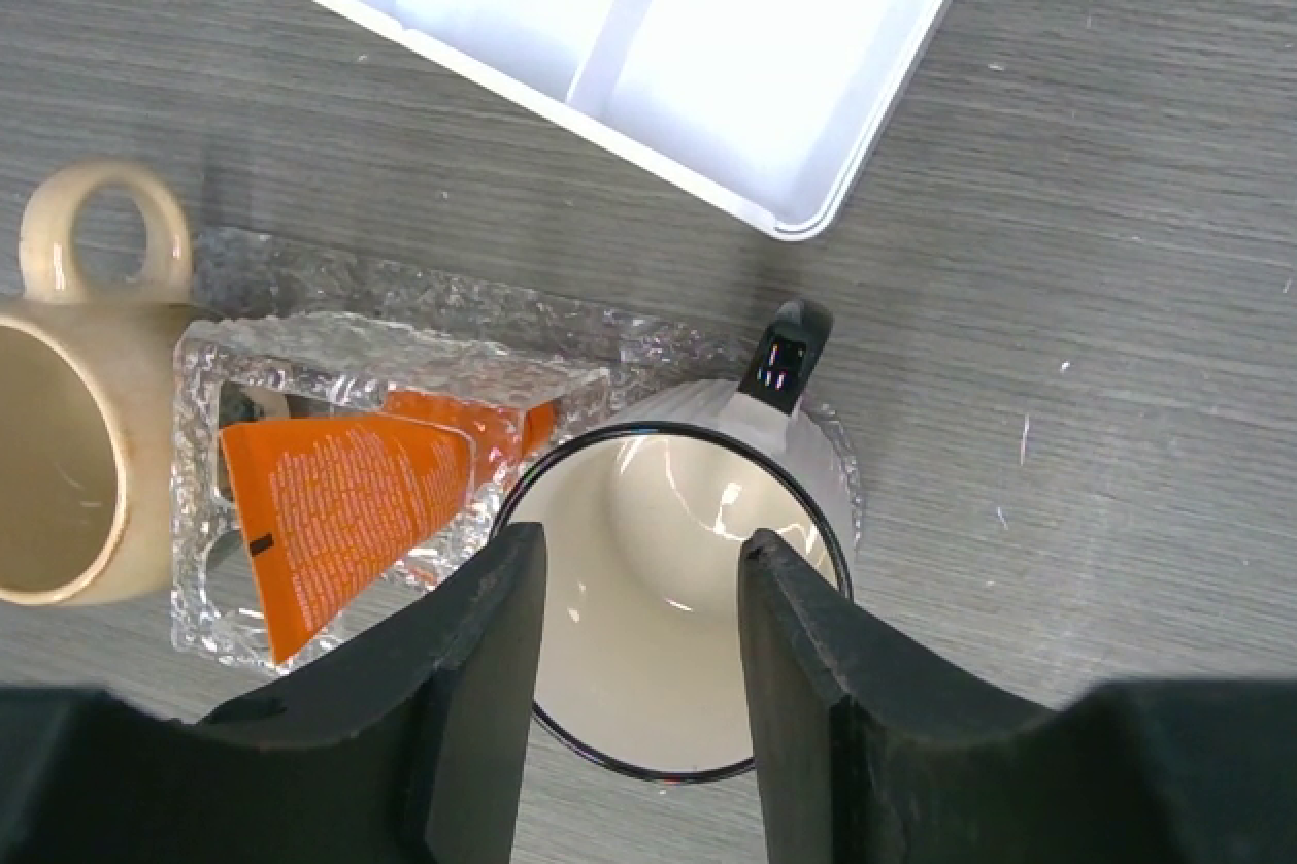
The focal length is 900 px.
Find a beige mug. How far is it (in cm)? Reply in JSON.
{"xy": [36, 384], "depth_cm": 29.0}
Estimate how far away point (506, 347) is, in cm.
30.6
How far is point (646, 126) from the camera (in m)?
0.284
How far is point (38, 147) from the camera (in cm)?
33.8
